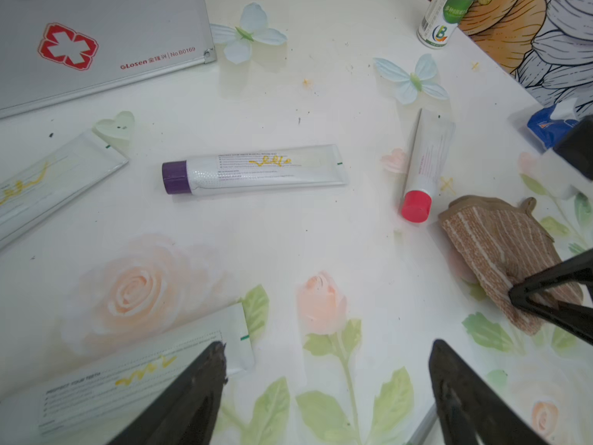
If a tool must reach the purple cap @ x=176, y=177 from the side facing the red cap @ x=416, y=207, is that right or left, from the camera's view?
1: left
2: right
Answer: 2
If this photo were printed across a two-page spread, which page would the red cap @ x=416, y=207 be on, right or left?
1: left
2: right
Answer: 2
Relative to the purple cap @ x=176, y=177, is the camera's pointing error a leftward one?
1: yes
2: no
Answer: 2
